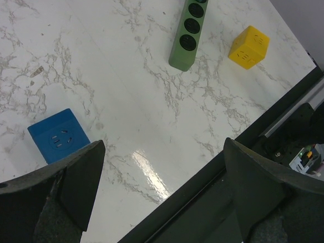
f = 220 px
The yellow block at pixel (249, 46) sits 451 mm from the camera.
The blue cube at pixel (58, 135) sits 290 mm from the camera.
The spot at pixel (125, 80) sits 405 mm from the camera.
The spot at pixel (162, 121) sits 408 mm from the camera.
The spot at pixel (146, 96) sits 410 mm from the camera.
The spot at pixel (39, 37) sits 372 mm from the camera.
